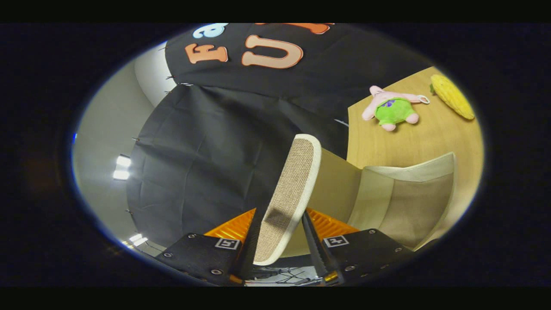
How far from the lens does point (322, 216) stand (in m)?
0.112

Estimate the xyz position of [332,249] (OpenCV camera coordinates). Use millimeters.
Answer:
(39, 54, 58)

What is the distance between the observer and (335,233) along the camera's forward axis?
0.082 m

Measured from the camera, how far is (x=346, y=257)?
48mm

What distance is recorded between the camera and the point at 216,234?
0.084 metres

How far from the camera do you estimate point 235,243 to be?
0.071m

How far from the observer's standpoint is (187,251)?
0.171 feet

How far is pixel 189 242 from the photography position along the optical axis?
0.062 metres

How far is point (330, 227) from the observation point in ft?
0.301

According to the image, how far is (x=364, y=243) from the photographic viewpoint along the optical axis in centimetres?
5.3
